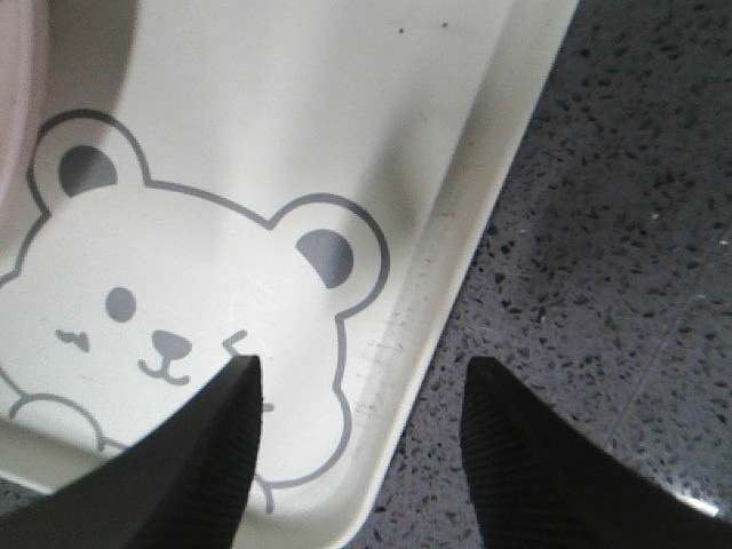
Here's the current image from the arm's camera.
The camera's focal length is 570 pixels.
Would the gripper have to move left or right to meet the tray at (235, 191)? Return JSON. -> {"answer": "left"}
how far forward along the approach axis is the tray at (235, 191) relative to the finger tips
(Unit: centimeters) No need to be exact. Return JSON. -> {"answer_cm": 5}
